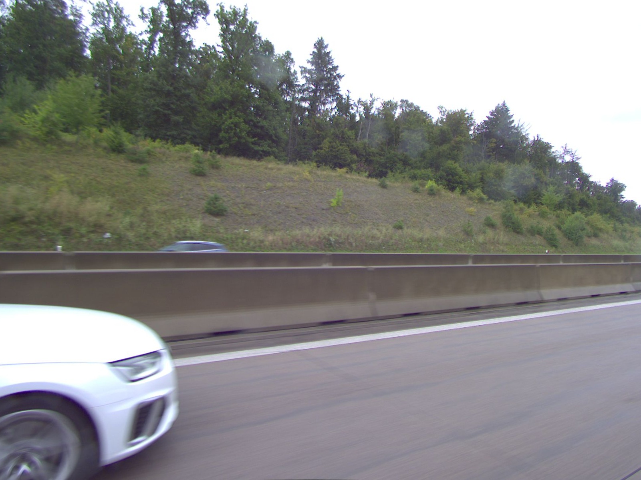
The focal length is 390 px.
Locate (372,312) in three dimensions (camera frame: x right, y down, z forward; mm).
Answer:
(1033, 1388, 7882)

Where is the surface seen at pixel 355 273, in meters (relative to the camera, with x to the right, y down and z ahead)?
(0.70, 0.64, 7.79)

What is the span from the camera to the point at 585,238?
70063 millimetres

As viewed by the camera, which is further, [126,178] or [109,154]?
[109,154]

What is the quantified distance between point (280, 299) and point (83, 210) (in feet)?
79.1

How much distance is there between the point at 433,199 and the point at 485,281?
47.1m

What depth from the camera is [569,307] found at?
9778mm

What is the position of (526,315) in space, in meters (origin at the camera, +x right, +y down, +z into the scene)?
(4.49, 1.58, 8.66)

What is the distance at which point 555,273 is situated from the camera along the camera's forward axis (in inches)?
468

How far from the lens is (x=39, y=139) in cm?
3255

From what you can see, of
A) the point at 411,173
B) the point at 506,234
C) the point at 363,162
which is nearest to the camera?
the point at 506,234

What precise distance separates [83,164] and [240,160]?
52.2 feet

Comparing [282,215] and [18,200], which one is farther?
[282,215]

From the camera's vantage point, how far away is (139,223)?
27650 millimetres

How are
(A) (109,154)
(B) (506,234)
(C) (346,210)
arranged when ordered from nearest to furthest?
1. (A) (109,154)
2. (C) (346,210)
3. (B) (506,234)

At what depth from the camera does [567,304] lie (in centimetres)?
1034

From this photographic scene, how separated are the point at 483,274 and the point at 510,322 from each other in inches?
93.0

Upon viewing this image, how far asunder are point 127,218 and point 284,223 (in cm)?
1297

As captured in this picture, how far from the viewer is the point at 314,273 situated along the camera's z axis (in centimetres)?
728

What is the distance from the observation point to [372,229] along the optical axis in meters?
38.8

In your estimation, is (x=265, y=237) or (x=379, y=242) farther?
(x=379, y=242)

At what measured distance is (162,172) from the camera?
3542 cm

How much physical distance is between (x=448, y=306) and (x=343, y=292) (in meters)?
2.92
